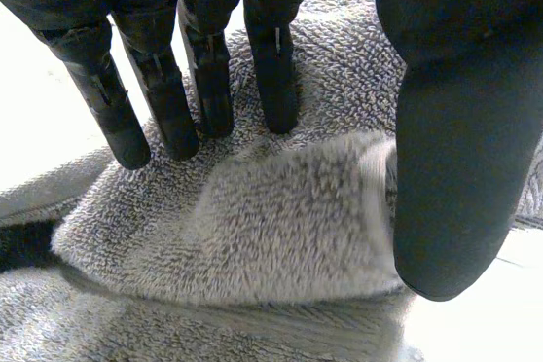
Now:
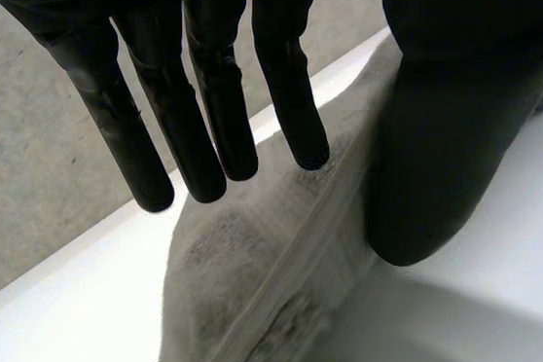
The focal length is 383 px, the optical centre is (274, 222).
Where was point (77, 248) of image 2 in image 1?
out of view
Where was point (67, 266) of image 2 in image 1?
out of view
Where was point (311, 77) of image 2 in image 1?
hidden
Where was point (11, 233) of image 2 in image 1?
out of view
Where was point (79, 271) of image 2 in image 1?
out of view
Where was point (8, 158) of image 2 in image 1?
out of view
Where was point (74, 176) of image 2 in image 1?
out of view
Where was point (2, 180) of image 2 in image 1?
out of view
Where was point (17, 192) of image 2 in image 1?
out of view
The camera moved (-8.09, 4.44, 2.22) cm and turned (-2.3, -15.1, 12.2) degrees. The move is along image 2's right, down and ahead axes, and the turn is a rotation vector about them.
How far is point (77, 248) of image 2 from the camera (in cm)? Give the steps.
In image 1: out of view, so can't triangulate
Estimated depth: about 57.9 cm
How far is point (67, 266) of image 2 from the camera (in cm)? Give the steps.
In image 1: out of view, so can't triangulate
Estimated depth: about 54.3 cm
